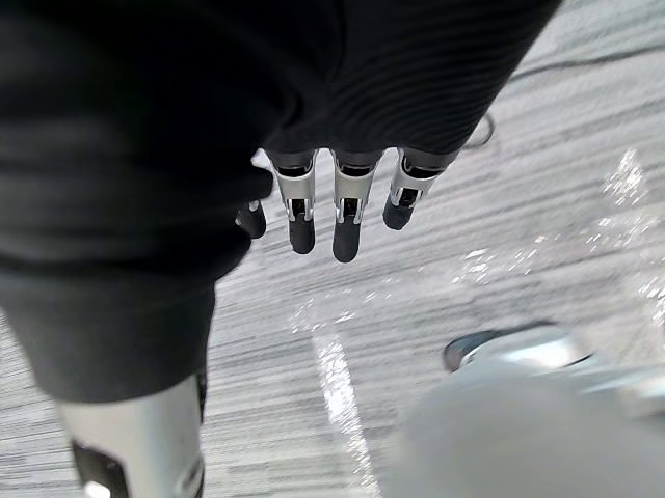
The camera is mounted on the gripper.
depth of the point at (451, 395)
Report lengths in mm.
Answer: 182 mm
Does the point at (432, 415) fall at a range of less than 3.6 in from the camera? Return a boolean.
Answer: false
